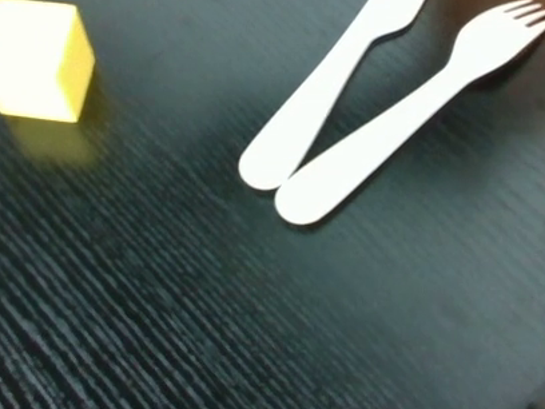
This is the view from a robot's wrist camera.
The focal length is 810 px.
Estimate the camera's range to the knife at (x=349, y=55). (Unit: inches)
14.6 inches.

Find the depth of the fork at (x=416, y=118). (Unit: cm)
35.4 centimetres.

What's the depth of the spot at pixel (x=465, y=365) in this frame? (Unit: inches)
12.0 inches.

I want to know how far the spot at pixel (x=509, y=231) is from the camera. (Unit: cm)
33.0 centimetres.

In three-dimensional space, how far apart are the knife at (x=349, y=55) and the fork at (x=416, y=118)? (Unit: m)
0.044 metres.

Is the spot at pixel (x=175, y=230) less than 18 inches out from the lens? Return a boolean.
True

